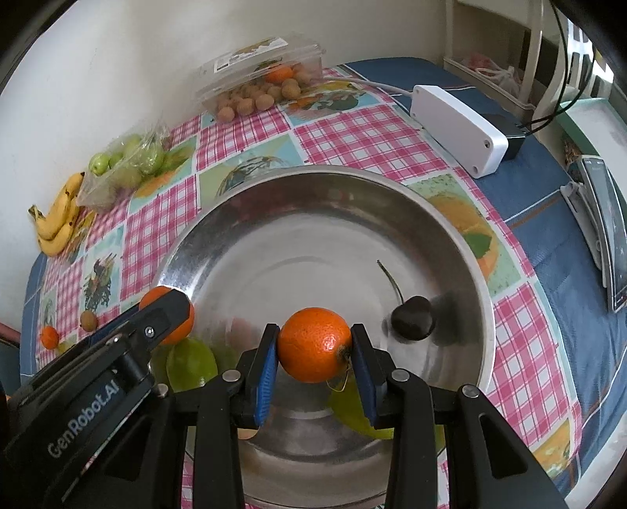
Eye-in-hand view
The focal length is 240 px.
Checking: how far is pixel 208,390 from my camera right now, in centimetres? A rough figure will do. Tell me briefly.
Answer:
Pixel 208,390 has a depth from the camera of 7 cm.
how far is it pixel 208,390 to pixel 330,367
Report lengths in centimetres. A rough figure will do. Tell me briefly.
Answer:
A straight line from pixel 208,390 to pixel 330,367 would be 5 cm long.
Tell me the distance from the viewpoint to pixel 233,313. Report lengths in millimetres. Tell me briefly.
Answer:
From the lens, pixel 233,313 is about 169 mm away.
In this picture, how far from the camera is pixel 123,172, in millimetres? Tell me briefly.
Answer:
The estimated depth of pixel 123,172 from the camera is 236 mm.
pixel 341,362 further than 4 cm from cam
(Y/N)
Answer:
Y
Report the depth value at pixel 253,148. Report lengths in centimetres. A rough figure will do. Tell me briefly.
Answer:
From the lens, pixel 253,148 is about 24 cm away.
